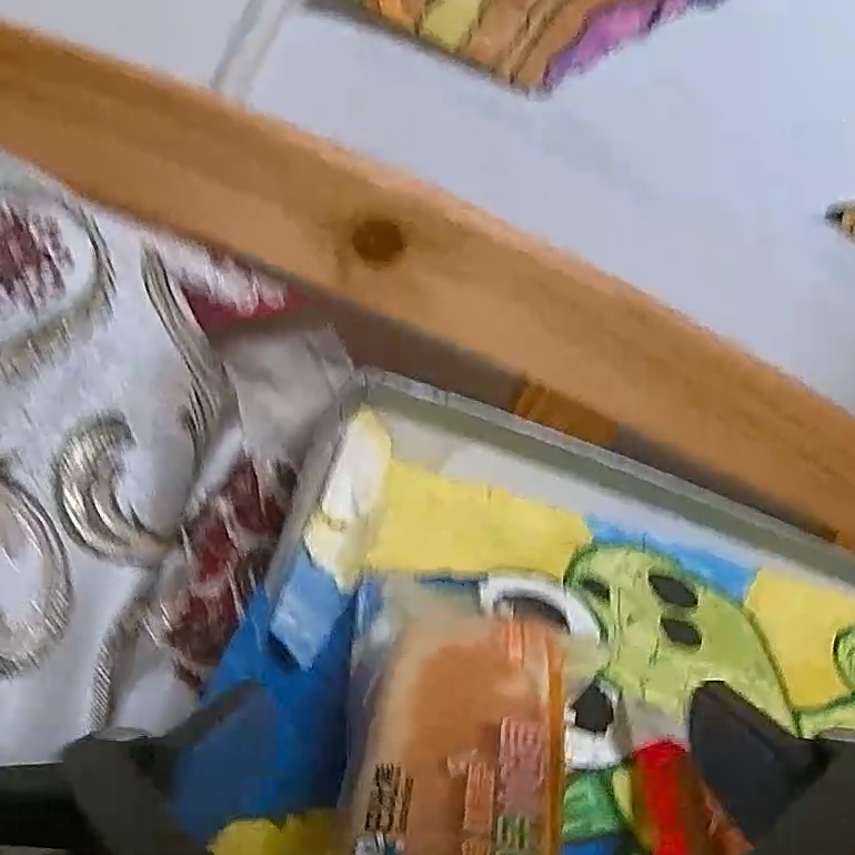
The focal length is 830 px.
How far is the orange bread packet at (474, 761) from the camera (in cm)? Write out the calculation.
Real span: about 4.6 cm
Opposite edges: (361, 756), (564, 766)
Span in pixels = sqrt((564 - 361)^2 + (766 - 756)^2) = 203 px
Depth = focal length * real span / span in pixels = 830 * 4.6 / 203 = 18.8 cm
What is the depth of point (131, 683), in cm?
18.2
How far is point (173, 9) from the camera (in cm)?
32.6
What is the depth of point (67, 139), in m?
0.281
